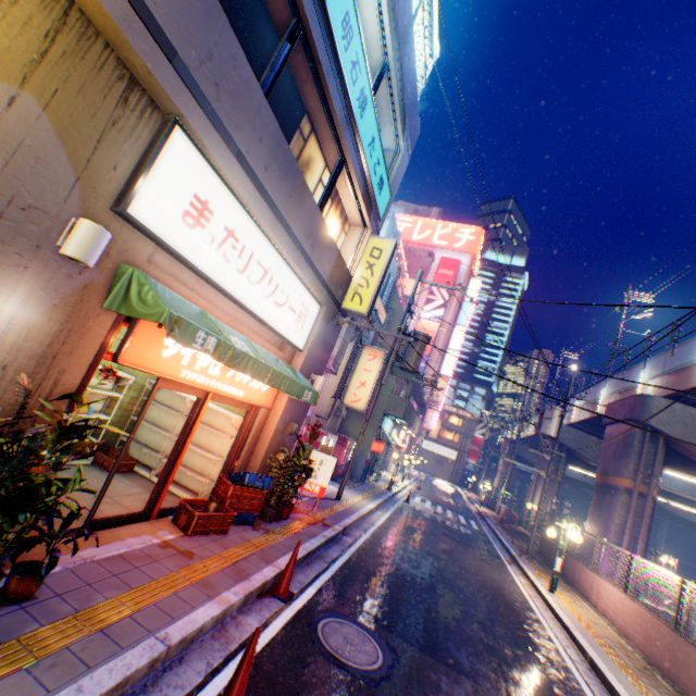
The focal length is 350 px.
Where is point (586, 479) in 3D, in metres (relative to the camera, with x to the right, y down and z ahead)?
(31.68, 17.39, 46.19)

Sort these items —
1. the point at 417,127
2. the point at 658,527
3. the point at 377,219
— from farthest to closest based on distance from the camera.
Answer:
1. the point at 658,527
2. the point at 417,127
3. the point at 377,219

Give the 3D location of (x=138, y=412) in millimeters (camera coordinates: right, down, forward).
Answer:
(-5306, 1640, 8820)

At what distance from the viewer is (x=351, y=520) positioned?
11.1m

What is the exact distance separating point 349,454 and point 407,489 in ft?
28.6

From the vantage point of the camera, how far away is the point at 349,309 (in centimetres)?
1005

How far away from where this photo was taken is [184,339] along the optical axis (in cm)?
411

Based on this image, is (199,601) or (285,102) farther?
(285,102)

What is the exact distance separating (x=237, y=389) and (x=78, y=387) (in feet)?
9.87

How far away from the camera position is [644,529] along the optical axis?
15.4 metres

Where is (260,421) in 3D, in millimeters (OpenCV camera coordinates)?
(-2099, 1760, 8344)

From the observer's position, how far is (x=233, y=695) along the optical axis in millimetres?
3209

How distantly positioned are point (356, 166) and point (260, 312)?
14.8 feet

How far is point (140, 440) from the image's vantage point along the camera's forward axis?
8.77 m

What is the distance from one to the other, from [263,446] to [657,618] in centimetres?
1132

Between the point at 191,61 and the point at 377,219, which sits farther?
the point at 377,219

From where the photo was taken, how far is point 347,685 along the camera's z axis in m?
4.33

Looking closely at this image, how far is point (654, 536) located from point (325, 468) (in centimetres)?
8326

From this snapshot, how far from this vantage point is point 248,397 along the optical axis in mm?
7492

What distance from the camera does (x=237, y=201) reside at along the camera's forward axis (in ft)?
17.8

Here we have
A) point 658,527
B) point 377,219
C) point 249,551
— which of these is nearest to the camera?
point 249,551

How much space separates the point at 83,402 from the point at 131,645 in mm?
2528

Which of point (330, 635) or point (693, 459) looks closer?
point (330, 635)
